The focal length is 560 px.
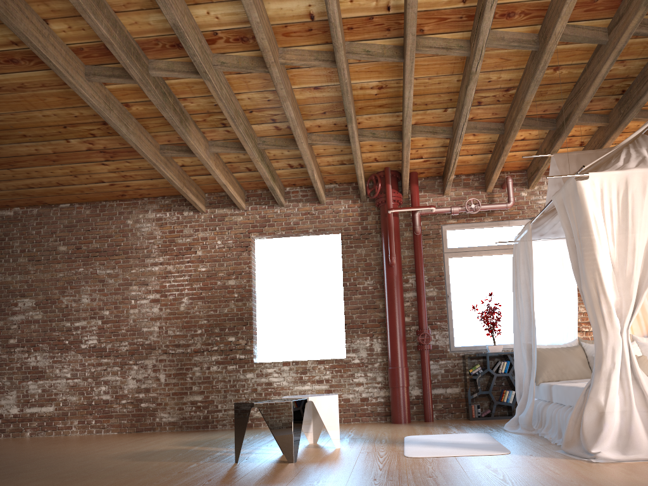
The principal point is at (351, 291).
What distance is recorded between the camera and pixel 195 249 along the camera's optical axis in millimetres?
8057

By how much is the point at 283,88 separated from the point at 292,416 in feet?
9.51

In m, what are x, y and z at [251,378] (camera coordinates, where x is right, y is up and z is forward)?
(-1.38, -1.21, 7.74)

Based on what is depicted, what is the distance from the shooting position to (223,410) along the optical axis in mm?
7702

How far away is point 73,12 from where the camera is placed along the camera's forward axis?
435 centimetres

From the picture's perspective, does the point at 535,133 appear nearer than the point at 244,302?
Yes

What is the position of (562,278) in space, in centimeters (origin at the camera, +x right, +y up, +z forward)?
(238, 15, 632)

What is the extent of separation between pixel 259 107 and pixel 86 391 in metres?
4.80

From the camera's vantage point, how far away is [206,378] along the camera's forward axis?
306 inches

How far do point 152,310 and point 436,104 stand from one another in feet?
15.8

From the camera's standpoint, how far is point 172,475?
13.6 feet

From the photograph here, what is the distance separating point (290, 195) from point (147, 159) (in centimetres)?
224

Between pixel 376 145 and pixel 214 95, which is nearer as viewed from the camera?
pixel 214 95

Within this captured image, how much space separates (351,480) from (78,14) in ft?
13.4

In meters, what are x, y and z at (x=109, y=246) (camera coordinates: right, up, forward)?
(-3.55, 0.66, 8.17)

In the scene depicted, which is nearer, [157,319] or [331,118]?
[331,118]

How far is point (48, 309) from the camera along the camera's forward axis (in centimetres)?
811

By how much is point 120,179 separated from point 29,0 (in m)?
3.46

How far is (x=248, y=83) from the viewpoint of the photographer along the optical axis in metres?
5.41

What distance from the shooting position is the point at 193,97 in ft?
18.4

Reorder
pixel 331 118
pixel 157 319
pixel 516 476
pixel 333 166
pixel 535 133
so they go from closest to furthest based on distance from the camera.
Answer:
pixel 516 476 → pixel 331 118 → pixel 535 133 → pixel 333 166 → pixel 157 319

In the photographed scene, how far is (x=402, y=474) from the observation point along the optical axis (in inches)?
146

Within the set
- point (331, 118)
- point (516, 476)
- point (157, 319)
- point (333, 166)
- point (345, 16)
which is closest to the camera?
point (516, 476)
